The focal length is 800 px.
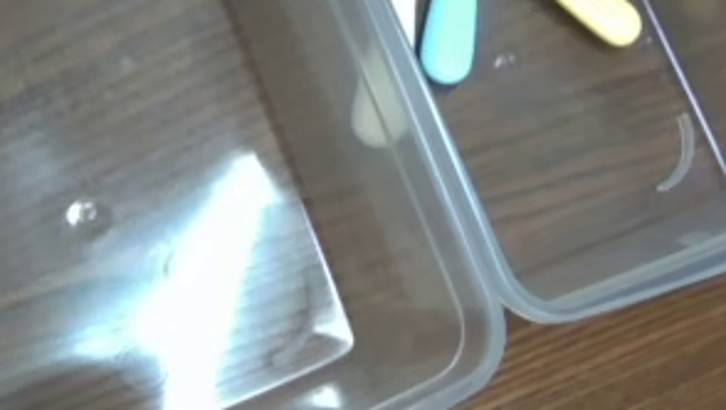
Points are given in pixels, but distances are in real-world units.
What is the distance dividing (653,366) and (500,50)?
0.146m

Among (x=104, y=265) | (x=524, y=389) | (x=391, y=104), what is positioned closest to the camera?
(x=391, y=104)

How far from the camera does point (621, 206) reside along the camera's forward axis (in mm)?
359

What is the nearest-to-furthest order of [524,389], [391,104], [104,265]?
[391,104]
[104,265]
[524,389]

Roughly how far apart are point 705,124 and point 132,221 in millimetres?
255

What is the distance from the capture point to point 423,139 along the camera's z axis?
22.8 cm

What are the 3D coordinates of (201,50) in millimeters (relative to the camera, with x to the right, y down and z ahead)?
(-66, -63, 318)

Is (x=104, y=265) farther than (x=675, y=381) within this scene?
No

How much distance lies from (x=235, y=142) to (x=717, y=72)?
212 mm

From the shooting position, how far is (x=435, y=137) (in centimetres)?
22.8

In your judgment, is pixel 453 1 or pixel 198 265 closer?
pixel 198 265

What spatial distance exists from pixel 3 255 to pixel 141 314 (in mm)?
55

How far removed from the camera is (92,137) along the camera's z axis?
0.983 feet

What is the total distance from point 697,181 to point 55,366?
280 millimetres

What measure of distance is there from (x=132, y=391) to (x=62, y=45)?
0.136 meters

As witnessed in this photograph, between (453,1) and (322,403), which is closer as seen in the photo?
(322,403)

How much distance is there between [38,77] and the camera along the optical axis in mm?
298

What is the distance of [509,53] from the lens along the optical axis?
14.09 inches

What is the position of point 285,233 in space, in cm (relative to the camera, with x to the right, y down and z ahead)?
(-3.1, 1.1, 31.4)

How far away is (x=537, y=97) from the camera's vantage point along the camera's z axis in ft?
1.173

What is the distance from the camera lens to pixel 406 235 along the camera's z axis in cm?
25.1

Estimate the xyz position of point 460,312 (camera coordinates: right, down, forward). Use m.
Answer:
(0.026, 0.030, 0.229)

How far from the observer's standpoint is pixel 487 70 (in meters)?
0.353
